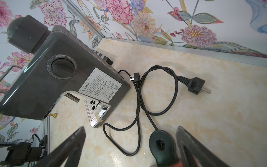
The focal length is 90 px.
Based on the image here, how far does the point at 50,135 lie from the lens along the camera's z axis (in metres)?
0.584

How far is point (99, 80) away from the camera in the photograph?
0.899ft

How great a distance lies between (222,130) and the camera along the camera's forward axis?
186 mm

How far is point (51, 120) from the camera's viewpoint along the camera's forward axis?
664 mm

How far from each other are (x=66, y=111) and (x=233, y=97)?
758 millimetres

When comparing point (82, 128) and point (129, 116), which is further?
point (129, 116)

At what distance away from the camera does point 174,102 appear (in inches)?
9.44

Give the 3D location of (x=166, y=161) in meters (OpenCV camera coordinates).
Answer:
(0.079, 0.164, 0.202)

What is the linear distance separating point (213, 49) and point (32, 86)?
468 mm

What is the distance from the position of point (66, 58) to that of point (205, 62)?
0.349 meters

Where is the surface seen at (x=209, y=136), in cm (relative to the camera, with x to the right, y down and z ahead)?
(16.4, 10.9, 19.2)

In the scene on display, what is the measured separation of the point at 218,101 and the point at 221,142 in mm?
75

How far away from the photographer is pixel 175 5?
234 millimetres

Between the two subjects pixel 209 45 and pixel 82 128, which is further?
pixel 209 45

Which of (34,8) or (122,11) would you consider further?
(34,8)

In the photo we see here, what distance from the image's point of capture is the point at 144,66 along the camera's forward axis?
0.378m

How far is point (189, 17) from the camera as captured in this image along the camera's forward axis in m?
0.238
